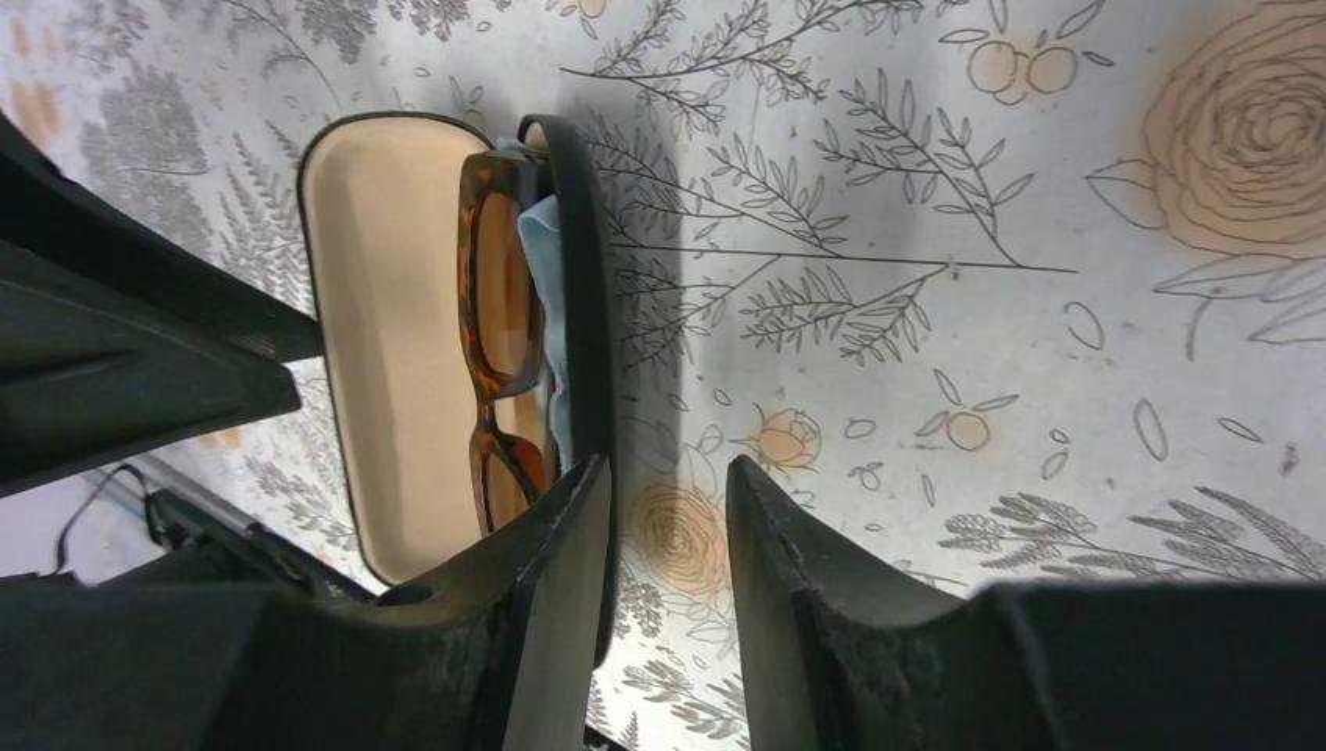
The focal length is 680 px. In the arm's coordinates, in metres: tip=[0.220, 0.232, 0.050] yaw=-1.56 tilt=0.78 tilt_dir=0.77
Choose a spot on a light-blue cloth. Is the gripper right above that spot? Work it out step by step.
Light-blue cloth: at (537, 226)
Going straight down, the gripper lands at: (761, 403)
Offset right in the picture ≈ -0.038 m
Offset up in the picture ≈ 0.049 m
Picture right, in the arm's axes = (cos(yaw), sin(yaw)) = (cos(-1.56), sin(-1.56)) = (0.011, -1.000)
Picture up, in the arm's axes = (-sin(yaw), cos(yaw)) = (1.000, 0.011)
Move = offset right * picture right + offset up * picture up = -0.038 * (0.011, -1.000) + 0.049 * (1.000, 0.011) = (0.049, 0.039) m
New position = tip + move = (0.220, 0.232) + (0.049, 0.039) = (0.269, 0.271) m
Length of the move = sqrt(0.049^2 + 0.039^2) = 0.063 m
Lined up (within 0.02 m)? 0.063 >= 0.02, so no
